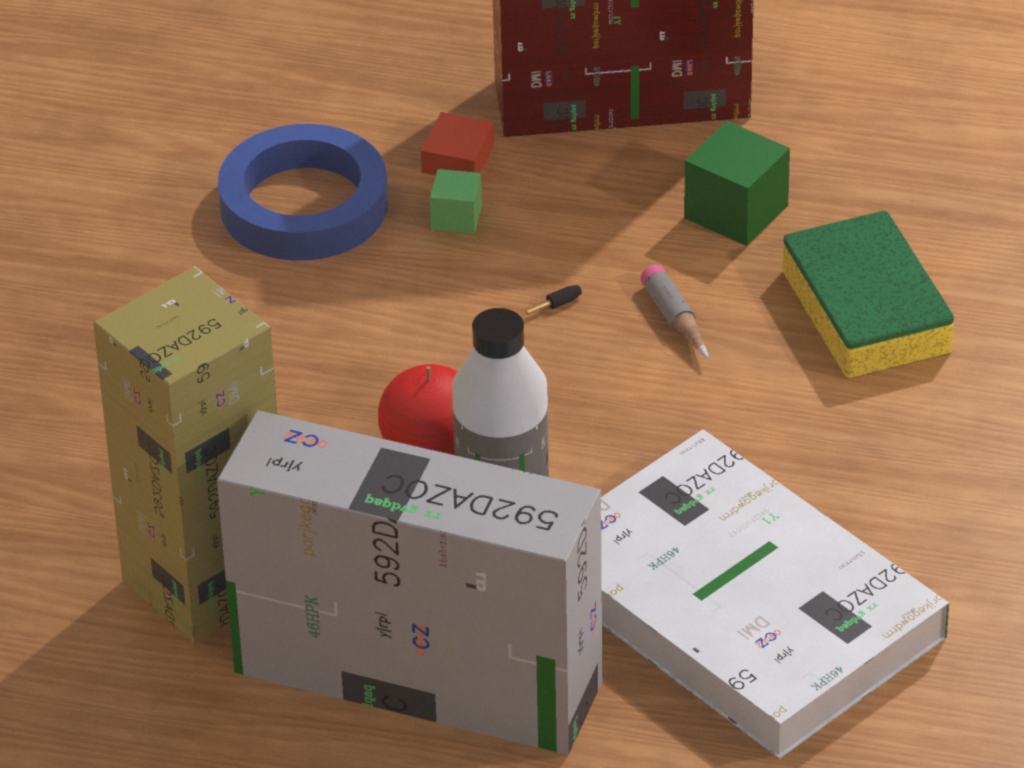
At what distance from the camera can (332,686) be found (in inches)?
98.53

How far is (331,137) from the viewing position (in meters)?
2.844

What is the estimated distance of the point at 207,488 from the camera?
2473 millimetres

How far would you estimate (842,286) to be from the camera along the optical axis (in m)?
2.717

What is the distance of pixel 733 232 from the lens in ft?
9.166

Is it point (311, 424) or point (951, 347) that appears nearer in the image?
point (311, 424)

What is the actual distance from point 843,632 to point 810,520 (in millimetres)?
93

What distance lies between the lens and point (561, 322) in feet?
9.001

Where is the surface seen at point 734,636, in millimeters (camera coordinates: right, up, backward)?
(128, -145, -2498)

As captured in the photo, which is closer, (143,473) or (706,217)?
(143,473)

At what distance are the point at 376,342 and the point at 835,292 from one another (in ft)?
0.949

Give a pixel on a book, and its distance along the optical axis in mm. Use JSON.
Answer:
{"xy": [755, 594], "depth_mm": 2523}

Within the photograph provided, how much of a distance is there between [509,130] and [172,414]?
527mm

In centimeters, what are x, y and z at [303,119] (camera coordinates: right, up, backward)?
(-13.9, 17.6, -289.7)

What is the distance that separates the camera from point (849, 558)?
2543 mm

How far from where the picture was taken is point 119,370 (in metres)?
2.444

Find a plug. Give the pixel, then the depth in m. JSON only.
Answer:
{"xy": [557, 298], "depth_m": 2.747}

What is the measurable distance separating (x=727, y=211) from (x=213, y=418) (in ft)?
1.563
